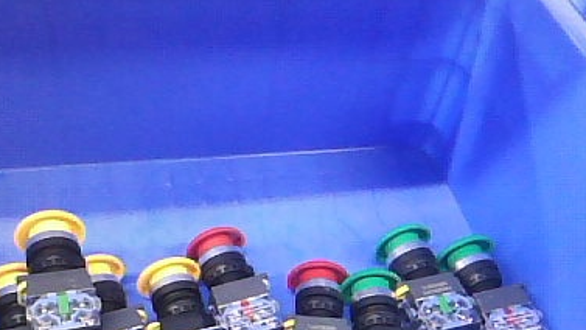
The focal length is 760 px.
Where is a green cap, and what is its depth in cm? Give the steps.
Pixel: (367, 279)
Opposite edges: (343, 289), (395, 275)
Apparent size = sqrt((395 - 343)**2 + (289 - 275)**2) = 54 px
Physical size ~ 3.2 cm
Distance = focal length * physical size / apparent size = 760 * 3.2 / 54 = 45.0 cm
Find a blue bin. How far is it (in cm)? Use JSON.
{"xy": [316, 89], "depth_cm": 51.7}
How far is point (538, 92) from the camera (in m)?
0.439
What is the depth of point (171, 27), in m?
0.455
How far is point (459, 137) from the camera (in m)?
0.534
